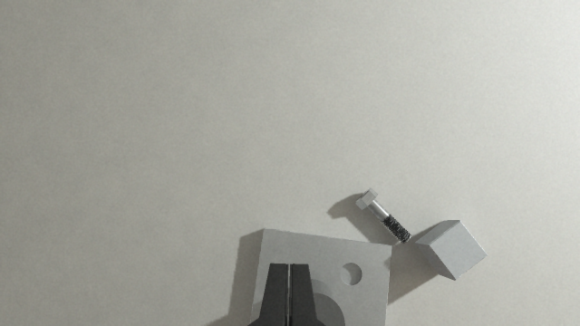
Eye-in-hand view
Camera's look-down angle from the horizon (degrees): 80
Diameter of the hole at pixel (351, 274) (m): 0.016
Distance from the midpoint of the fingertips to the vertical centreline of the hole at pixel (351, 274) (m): 0.044
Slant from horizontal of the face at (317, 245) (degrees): 0
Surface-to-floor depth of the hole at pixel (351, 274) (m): 0.005
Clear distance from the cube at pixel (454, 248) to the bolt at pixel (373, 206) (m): 0.007
